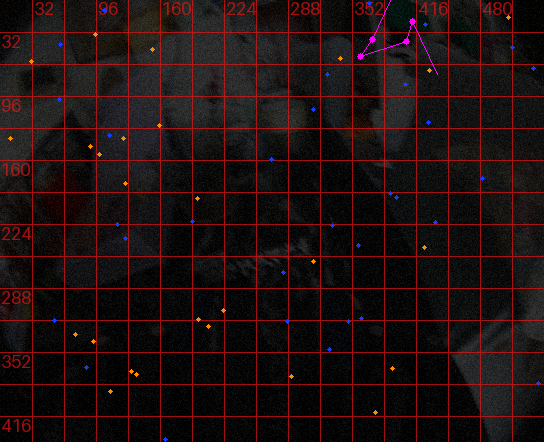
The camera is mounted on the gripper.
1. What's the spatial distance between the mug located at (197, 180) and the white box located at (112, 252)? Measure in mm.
approx 138 millimetres
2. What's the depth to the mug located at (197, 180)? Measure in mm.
The depth is 200 millimetres.
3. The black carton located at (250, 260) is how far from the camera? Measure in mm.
I'd estimate 178 millimetres.
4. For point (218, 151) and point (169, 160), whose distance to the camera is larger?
Point (218, 151) is the farther one.
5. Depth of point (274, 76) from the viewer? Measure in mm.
Somewhere near 2912 millimetres.
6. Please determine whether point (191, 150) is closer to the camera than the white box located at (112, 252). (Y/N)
Y.
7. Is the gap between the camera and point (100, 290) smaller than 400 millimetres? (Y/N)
Y.
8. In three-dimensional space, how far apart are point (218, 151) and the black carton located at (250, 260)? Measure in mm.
roughly 117 millimetres
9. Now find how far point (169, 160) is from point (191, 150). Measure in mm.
Somewhere around 23 millimetres.
